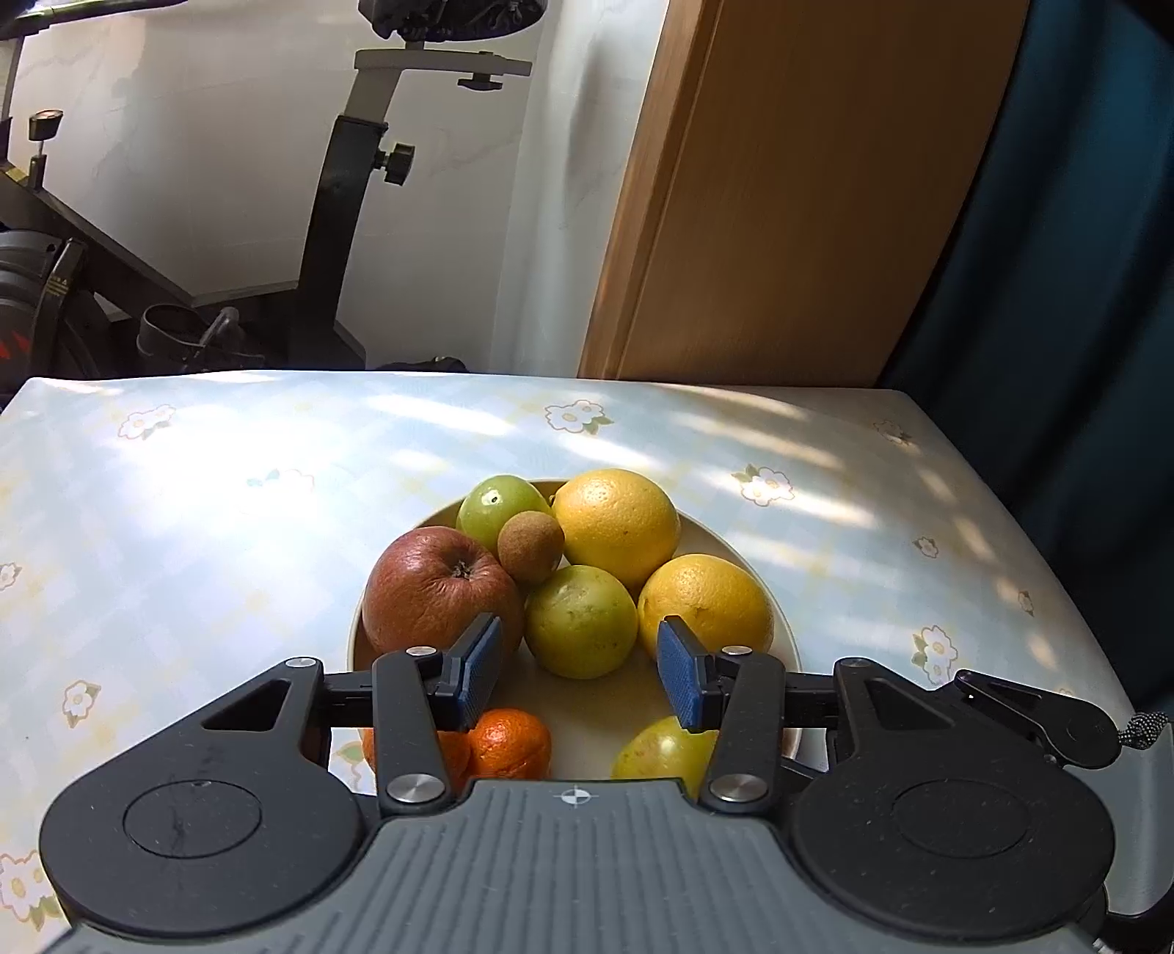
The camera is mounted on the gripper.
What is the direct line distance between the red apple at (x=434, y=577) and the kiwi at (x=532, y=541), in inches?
~1.7 in
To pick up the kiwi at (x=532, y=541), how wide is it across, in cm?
~2.5 cm
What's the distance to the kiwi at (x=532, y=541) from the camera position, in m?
~0.210 m
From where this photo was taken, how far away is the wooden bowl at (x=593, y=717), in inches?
~8.6 in
